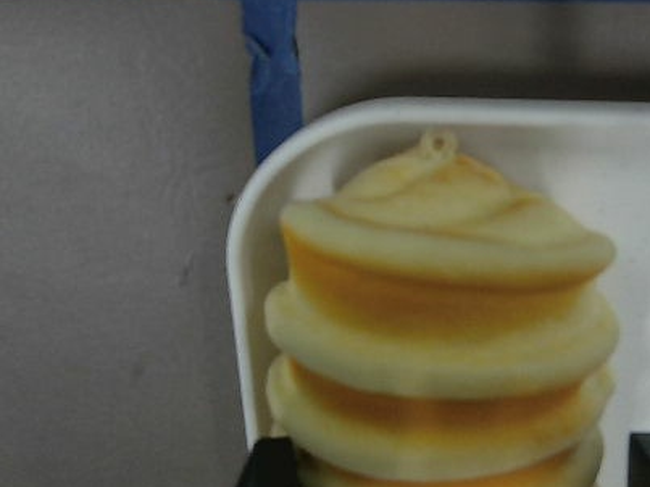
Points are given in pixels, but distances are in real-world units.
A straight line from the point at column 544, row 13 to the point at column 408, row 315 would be 2.3 inches long.
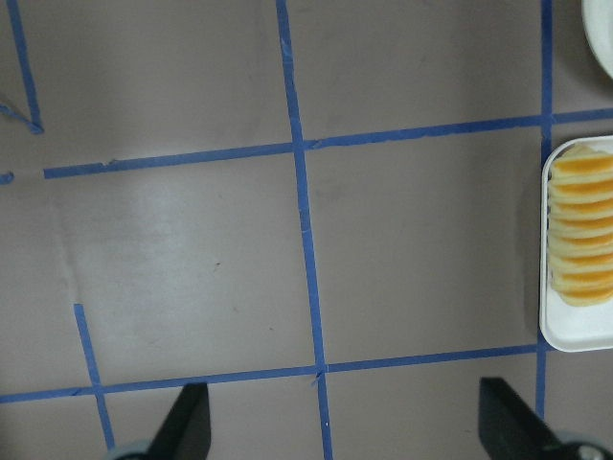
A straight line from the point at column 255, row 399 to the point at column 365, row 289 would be 6.8 inches long.
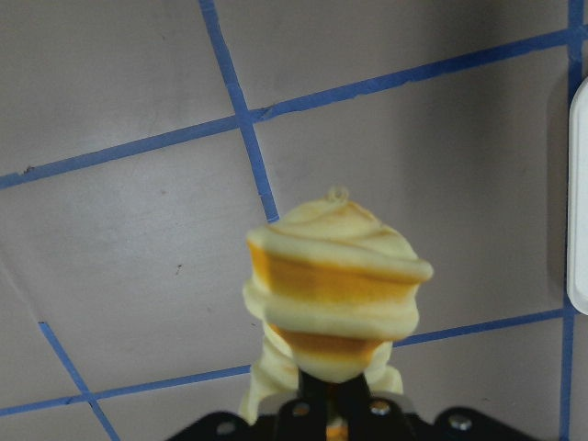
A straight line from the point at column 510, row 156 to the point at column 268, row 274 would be 10.4 inches long.
